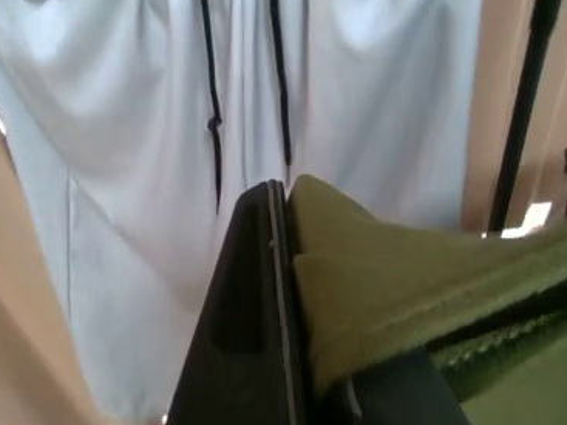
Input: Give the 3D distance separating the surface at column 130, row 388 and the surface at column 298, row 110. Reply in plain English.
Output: ~59.6cm
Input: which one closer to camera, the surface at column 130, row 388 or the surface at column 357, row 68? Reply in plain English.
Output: The surface at column 357, row 68, I think.
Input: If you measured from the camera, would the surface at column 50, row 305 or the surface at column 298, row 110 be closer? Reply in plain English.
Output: That's the surface at column 298, row 110.
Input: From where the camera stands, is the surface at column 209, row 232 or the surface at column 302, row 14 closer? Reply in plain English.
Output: Going with the surface at column 302, row 14.
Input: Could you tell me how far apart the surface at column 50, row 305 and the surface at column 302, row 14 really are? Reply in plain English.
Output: Around 62.0cm.
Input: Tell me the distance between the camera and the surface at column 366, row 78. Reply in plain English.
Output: Approximately 26.9cm.
